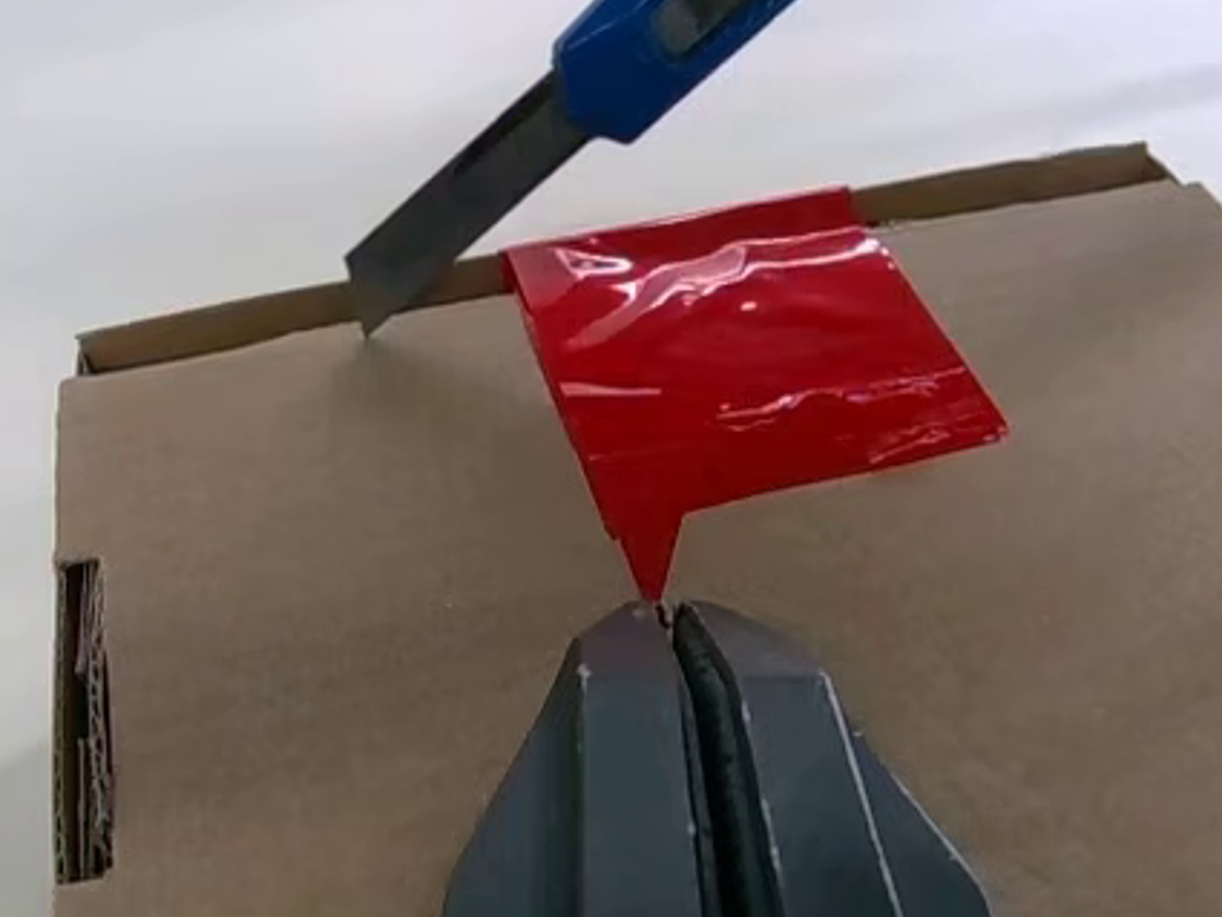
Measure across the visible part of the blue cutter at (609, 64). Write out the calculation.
Physical span ≈ 1.3 cm
Edges: (574, 24), (657, 119)
Apparent span = √((657 - 574)² + (119 - 24)²) = 126 px
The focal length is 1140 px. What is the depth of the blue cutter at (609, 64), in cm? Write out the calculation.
Distance from the camera = focal length × physical span / apparent span = 1140 × 1.3 / 126 = 11.8 cm
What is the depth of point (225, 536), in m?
0.116
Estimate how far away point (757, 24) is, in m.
0.118
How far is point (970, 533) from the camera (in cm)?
11.4
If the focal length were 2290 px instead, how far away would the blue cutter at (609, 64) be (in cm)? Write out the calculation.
Distance from the camera = focal length × physical span / apparent span = 2290 × 1.3 / 126 = 23.6 cm
